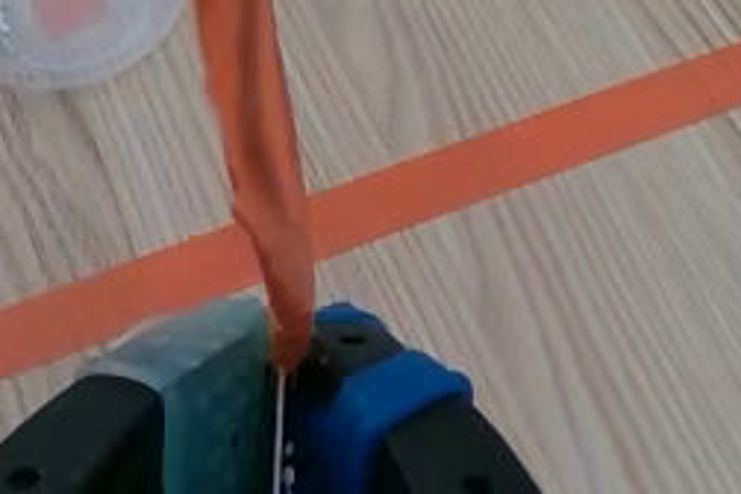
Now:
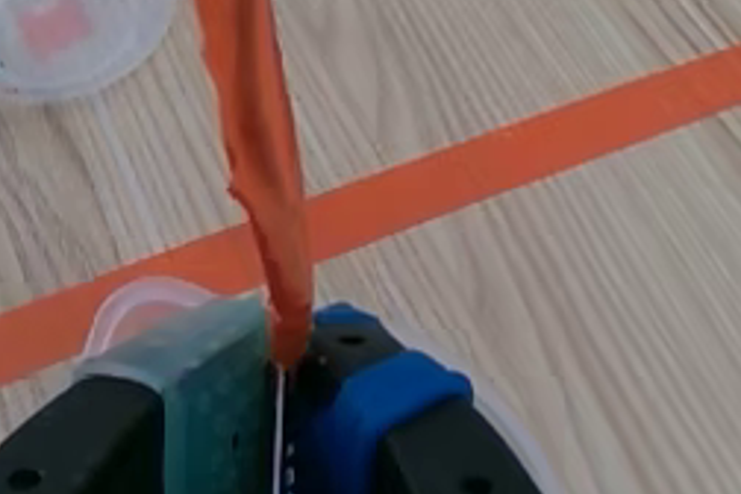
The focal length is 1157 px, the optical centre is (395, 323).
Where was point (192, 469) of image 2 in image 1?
on the gripper
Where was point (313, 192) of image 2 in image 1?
[320, 188]
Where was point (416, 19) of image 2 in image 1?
[428, 4]
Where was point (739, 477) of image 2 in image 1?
[728, 483]
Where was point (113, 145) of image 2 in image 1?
[126, 131]
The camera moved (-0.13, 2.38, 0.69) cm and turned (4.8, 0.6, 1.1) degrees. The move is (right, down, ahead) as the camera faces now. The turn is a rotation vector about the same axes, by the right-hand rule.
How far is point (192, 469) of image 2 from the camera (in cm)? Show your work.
Match in image 1: it moves with the camera, so can't triangulate
Estimated depth ~ 10.7 cm
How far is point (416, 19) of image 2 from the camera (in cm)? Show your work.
Match in image 1: (428, 4)
Lens distortion: small
With the camera's turn undone = (428, 4) rotated by (-4.8, -0.6, -1.1) degrees = (410, 106)
Disparity in y = 106 - 19 = 87 px
Pixels from centre = 106 - 323 = -217 px
Depth = (focal length * move down - pixels from centre * move ahead) / disparity = (1157 * 2.38 - (-217) * 0.69) / 87 = (2753.66 - (-149.73)) / 87 = 2903.39 / 87 = 33.4 cm
